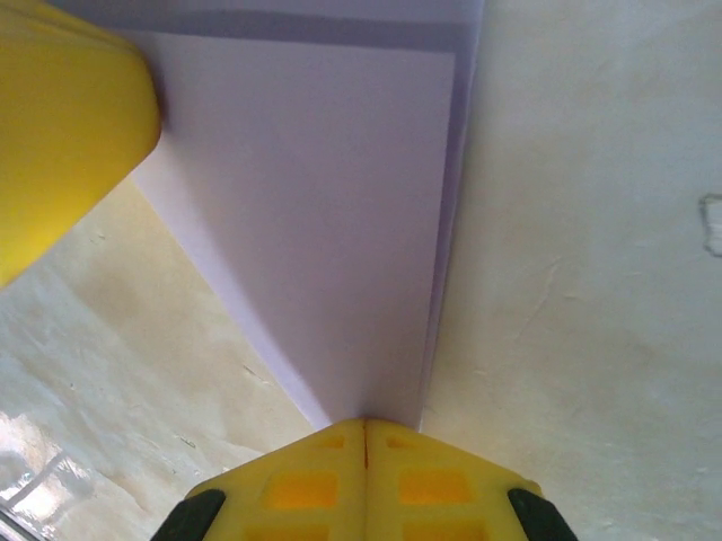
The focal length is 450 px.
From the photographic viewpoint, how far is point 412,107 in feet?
0.21

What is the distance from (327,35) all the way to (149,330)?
87 millimetres

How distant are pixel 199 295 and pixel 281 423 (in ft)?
0.12

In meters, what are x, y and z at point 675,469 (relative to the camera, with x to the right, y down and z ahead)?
(0.048, 0.030, 0.067)

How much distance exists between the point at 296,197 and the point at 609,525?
7.9cm

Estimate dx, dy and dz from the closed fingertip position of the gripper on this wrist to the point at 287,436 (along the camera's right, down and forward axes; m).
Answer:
(-0.018, 0.003, 0.013)

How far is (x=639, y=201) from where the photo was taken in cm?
5.7

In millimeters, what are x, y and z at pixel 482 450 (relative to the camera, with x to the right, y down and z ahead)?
(22, 32, 82)

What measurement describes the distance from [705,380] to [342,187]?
60mm

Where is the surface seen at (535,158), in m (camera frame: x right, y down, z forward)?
(0.024, -0.016, 0.060)

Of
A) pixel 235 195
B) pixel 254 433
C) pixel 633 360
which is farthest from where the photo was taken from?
pixel 254 433

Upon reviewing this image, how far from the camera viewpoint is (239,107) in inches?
3.02

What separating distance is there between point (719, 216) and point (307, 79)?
5.9 centimetres

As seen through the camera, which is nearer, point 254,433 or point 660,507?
point 660,507

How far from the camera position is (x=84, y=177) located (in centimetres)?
6.6

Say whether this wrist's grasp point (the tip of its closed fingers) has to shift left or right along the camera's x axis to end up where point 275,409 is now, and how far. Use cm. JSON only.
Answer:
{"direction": "left", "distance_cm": 2.1}

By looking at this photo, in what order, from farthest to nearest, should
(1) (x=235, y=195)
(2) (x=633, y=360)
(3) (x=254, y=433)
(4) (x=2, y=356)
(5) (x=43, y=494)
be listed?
1. (5) (x=43, y=494)
2. (4) (x=2, y=356)
3. (3) (x=254, y=433)
4. (1) (x=235, y=195)
5. (2) (x=633, y=360)

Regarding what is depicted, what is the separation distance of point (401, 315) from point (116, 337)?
0.291 feet

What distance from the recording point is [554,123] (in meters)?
0.06

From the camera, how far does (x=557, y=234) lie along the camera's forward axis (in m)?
0.06

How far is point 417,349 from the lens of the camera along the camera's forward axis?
0.08 metres

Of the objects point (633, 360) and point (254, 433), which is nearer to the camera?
point (633, 360)

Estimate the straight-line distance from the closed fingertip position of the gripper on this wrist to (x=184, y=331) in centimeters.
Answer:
5.1

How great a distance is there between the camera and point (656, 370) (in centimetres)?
6.3

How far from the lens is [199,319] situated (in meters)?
0.10

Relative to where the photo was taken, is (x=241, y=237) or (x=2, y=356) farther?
(x=2, y=356)

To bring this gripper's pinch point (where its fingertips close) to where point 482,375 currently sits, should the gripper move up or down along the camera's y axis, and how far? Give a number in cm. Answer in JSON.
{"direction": "up", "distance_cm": 1.8}
